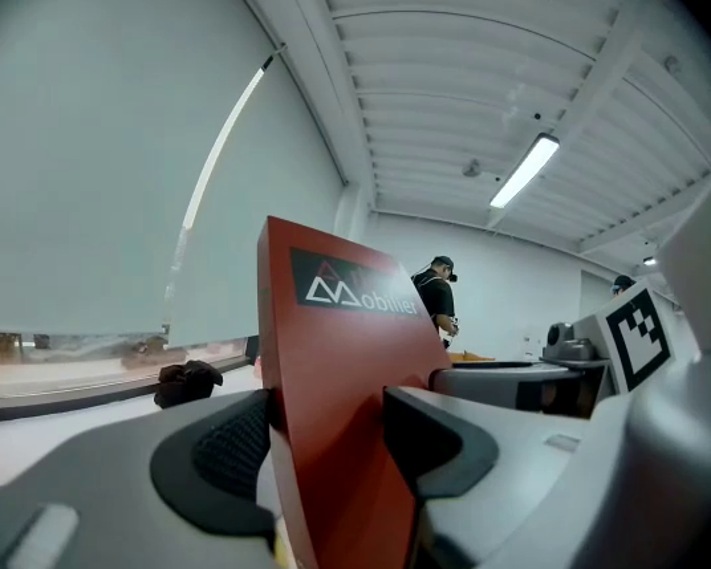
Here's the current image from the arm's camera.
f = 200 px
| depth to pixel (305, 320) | 0.100 metres |
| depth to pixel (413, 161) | 2.328 metres |
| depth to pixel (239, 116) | 0.759 metres |
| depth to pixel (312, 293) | 0.109 metres |
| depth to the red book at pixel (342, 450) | 0.075 metres |
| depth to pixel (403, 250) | 3.451 metres |
